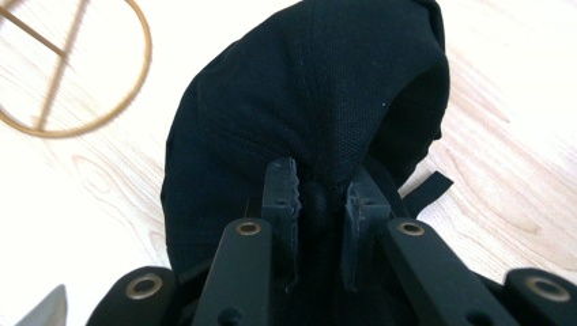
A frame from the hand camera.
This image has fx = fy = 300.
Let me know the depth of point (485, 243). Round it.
24 cm.
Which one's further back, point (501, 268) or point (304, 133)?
Point (501, 268).
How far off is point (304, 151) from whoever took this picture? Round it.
11 cm.
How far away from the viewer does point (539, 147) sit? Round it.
26 cm.
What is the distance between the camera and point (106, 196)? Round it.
25 cm.
